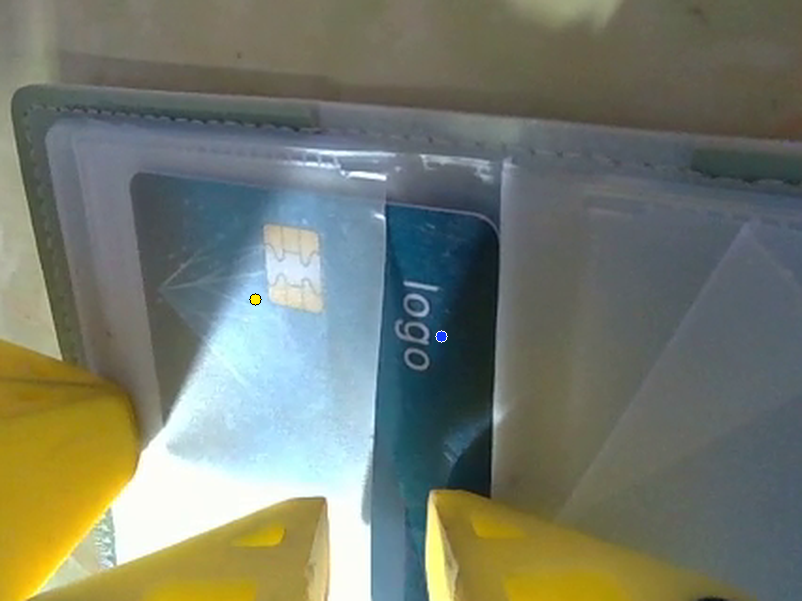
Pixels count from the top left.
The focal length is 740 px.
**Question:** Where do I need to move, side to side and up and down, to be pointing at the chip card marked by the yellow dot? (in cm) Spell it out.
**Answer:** Two centimetres left, two centimetres up

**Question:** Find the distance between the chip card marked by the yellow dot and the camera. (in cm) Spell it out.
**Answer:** Ten centimetres

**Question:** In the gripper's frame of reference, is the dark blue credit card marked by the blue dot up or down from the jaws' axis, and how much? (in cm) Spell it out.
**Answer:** Three centimetres up

